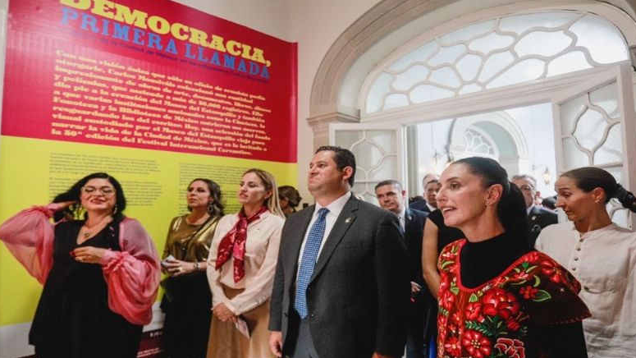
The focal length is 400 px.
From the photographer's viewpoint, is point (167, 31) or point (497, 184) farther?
point (167, 31)

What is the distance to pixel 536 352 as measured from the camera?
3.46 ft

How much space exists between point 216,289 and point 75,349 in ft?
2.68

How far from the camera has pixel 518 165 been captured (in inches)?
371

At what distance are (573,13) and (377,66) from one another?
187cm

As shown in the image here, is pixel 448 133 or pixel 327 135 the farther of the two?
pixel 448 133

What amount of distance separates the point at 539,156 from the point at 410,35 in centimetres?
718

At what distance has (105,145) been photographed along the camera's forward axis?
309 centimetres

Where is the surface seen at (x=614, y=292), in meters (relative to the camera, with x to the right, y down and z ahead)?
(1.17, 0.45, 1.52)

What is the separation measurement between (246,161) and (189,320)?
167cm

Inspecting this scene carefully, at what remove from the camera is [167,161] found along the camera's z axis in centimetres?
341

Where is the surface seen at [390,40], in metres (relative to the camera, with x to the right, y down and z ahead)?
(0.76, -1.44, 4.15)

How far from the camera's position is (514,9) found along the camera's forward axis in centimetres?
353

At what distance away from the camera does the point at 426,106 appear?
3.99 meters

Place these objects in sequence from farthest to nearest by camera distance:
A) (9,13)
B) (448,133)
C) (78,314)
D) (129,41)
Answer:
(448,133)
(129,41)
(9,13)
(78,314)

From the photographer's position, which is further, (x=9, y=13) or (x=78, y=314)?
(x=9, y=13)

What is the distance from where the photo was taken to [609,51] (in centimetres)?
300

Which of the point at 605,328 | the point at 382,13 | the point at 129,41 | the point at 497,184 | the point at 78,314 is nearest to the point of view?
the point at 497,184

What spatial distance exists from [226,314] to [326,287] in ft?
2.84

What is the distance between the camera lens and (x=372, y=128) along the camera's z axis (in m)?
4.14

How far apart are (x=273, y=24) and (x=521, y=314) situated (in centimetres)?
414

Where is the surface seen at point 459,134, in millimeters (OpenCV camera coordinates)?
(3089, -968, 8533)

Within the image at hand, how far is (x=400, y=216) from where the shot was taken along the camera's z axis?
3107 millimetres
